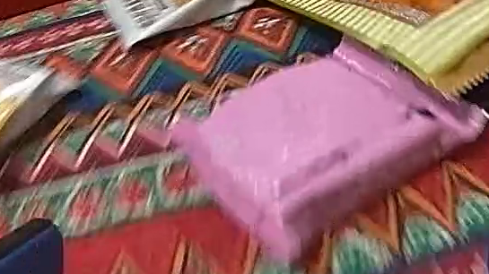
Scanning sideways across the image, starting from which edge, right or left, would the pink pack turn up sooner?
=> Right.
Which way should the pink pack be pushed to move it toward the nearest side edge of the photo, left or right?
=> Right.
